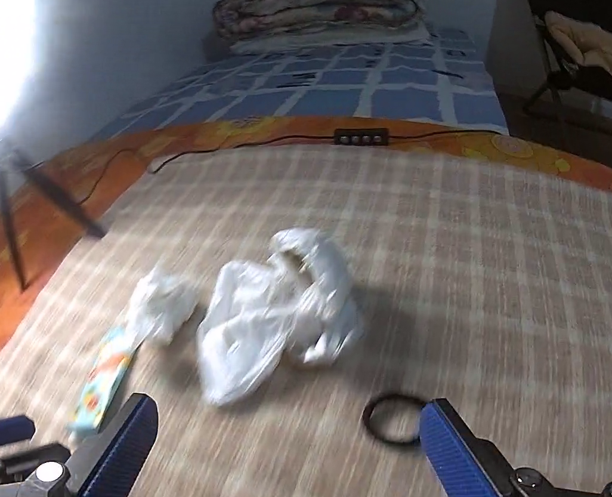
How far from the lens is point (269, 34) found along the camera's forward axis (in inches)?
44.80

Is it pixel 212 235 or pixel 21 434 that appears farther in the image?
pixel 212 235

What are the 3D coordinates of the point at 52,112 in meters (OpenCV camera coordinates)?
(-0.653, -0.386, 0.750)

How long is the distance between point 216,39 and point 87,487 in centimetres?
152.5

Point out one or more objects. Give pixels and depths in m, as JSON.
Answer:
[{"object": "bag", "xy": [276, 318], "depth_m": 0.221}]

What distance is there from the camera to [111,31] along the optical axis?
2.852 feet

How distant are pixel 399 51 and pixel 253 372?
41.66 inches

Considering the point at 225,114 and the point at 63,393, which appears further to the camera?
the point at 225,114

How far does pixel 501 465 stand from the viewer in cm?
6.8

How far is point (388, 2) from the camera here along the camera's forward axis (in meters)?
0.977

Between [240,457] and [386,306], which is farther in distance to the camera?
[386,306]

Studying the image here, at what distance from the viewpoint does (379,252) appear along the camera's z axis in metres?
0.298

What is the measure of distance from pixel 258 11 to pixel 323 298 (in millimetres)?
1237

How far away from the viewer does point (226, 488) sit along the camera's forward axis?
0.173 m

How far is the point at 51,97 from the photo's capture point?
73.6 cm

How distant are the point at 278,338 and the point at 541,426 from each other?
0.585ft

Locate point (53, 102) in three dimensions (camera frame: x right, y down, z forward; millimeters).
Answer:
(-650, -414, 745)

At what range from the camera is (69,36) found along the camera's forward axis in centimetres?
73.8
